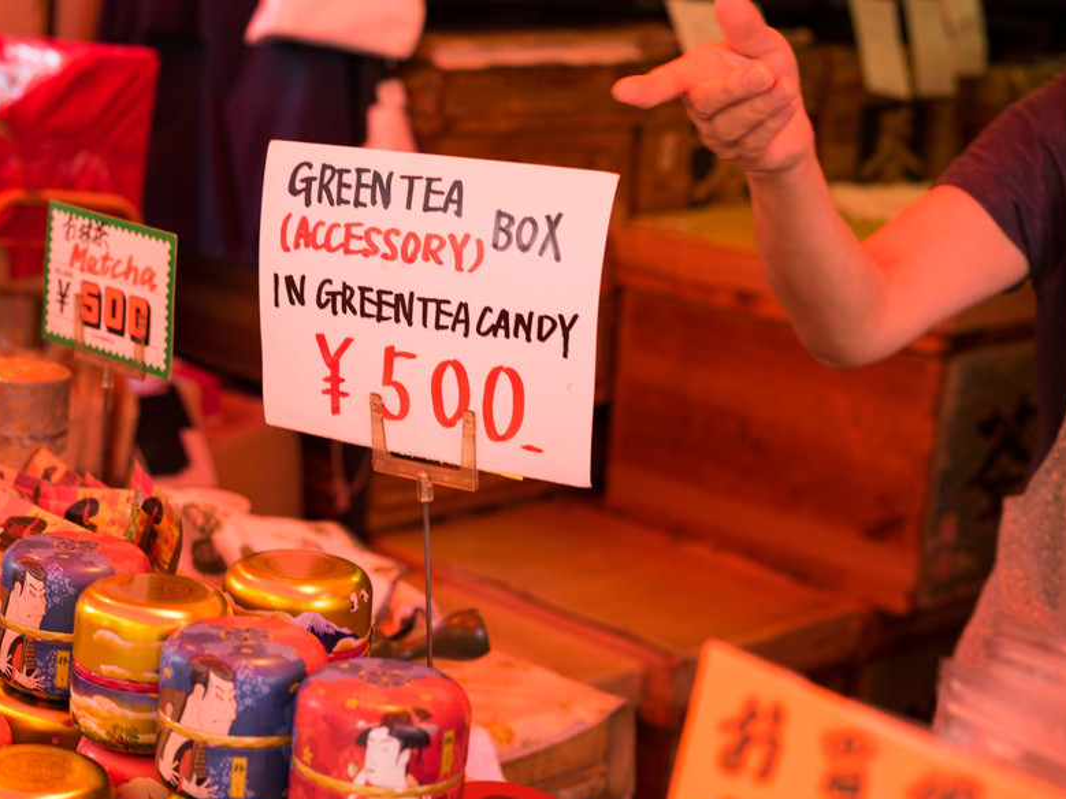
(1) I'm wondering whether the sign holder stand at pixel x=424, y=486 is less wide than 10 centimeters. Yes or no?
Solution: Yes.
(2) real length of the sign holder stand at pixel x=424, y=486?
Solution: 12.2 centimeters.
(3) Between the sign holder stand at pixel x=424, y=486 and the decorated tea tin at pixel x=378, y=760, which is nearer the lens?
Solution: The decorated tea tin.
